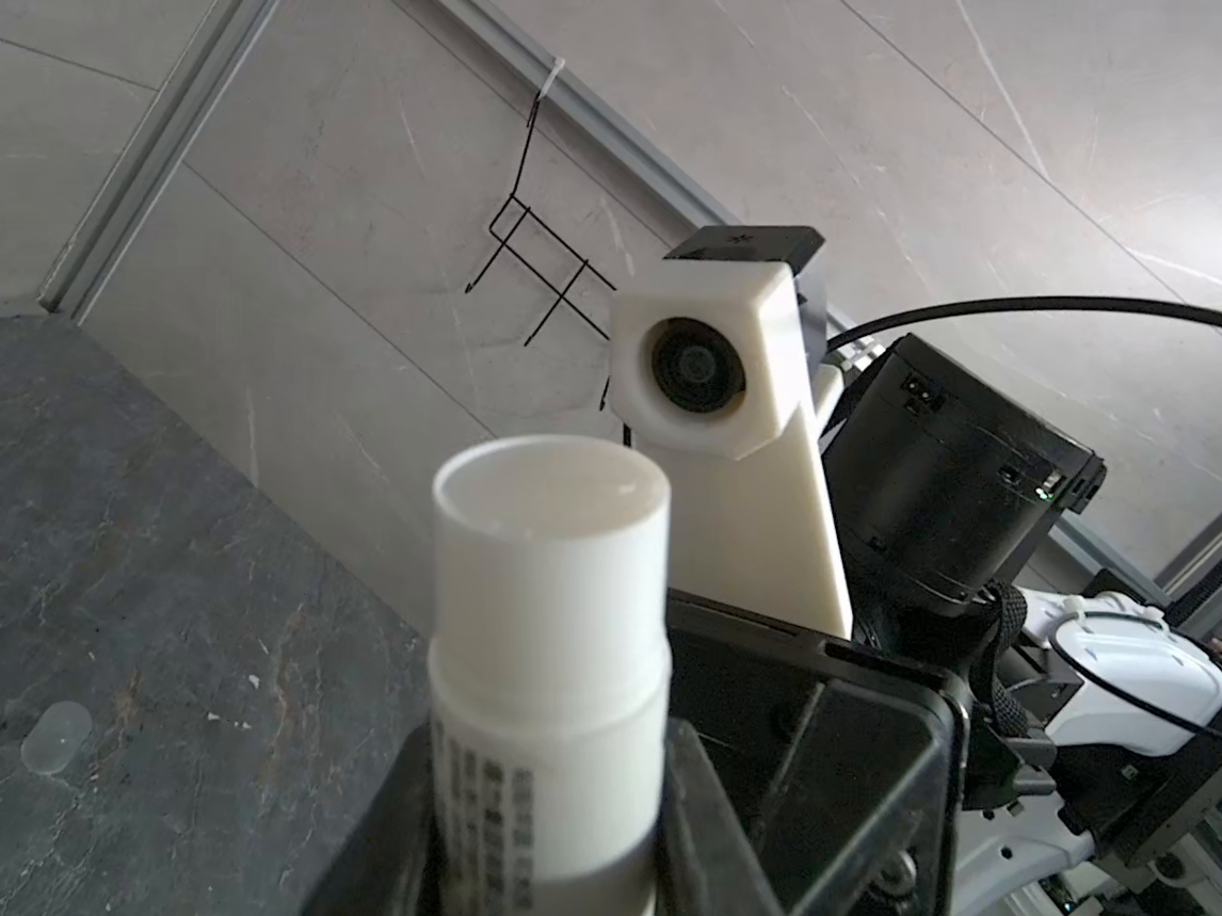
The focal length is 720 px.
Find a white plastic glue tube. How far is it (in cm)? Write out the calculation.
Position in the image: (563, 798)
Edges: (434, 738), (662, 738)
Size in the image = 662 - 434 = 228 px
Real size ~ 2.3 cm
Depth = focal length * real size / size in the image = 720 * 2.3 / 228 = 7.3 cm
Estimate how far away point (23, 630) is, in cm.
44.4
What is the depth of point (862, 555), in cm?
20.2
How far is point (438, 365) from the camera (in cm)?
74.1
